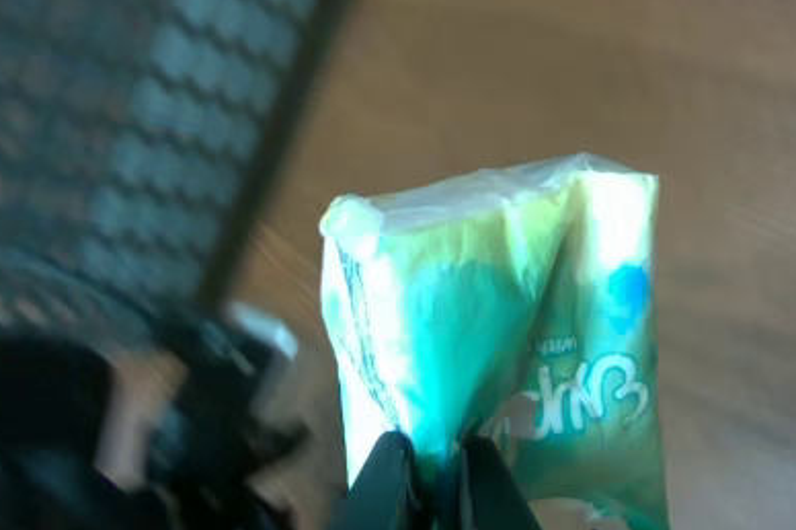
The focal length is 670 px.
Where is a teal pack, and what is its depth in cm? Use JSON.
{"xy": [487, 282], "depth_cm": 8.8}
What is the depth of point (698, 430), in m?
0.287
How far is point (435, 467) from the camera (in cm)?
8.6
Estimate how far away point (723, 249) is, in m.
0.296
